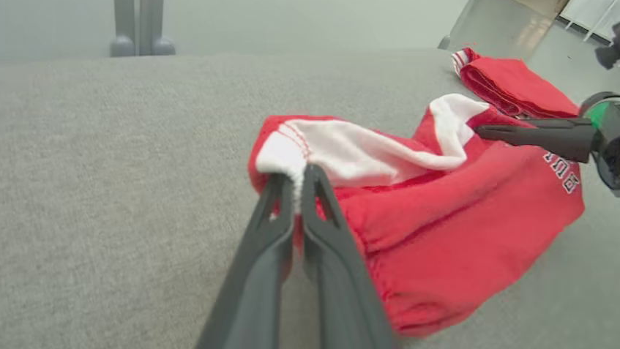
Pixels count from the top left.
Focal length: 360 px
- pixel [176, 132] camera depth: 269mm
- estimated depth of pixel [80, 326]: 161mm
- pixel [332, 9] camera distance: 825mm
- lens-to-pixel [419, 10] distance: 1007mm
- depth difference (pixel [298, 344] farther than pixel [247, 257]): 117mm
- pixel [99, 53] distance from lens: 600mm
- 3D distance between pixel [80, 326] and pixel [298, 344]: 106mm
